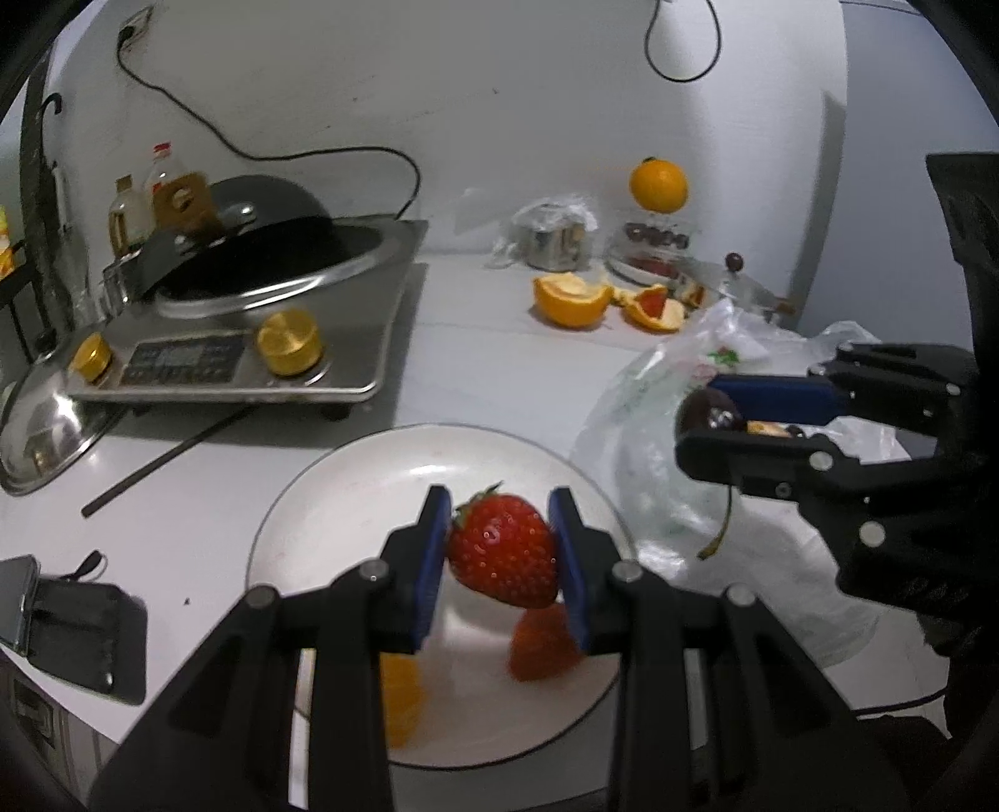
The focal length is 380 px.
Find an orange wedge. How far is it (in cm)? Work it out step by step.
Location: (574, 303)
Opposite edges: (533, 289), (604, 311)
Apparent size = √((604 − 533)² + (311 − 289)²) = 74 px
Physical size ≈ 8.0 cm
Distance = focal length × physical size / apparent size = 380 × 8.0 / 74 = 41.1 cm
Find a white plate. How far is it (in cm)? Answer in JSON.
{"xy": [334, 517], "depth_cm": 19.3}
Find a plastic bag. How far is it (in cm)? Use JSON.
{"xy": [772, 551], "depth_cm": 19.6}
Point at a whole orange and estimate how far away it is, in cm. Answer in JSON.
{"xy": [657, 184], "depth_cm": 47.2}
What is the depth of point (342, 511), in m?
0.197
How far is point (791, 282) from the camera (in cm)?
78.5
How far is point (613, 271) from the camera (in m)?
0.623
